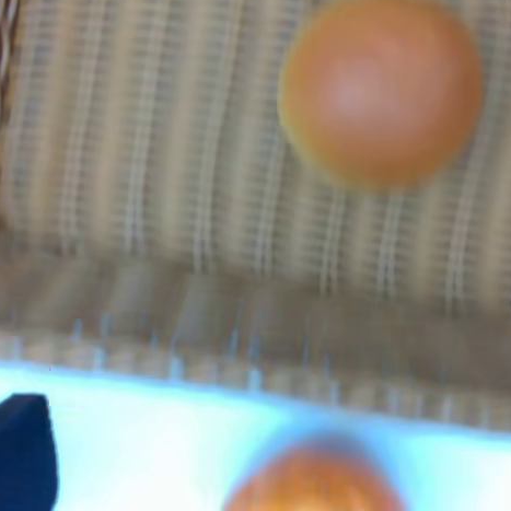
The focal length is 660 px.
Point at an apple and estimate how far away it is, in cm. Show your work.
Pixel: (382, 86)
Opposite edges: (285, 64), (478, 115)
Size in pixels = sqrt((478 - 285)^2 + (115 - 64)^2) = 200 px
True size: about 6.8 cm
Distance from the camera = focal length * true size / size in pixels = 660 * 6.8 / 200 = 22.4 cm
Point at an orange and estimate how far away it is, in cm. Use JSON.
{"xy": [311, 488], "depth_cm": 22.8}
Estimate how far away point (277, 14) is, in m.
0.251
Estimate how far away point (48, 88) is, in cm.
25.4
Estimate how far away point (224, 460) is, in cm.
27.6
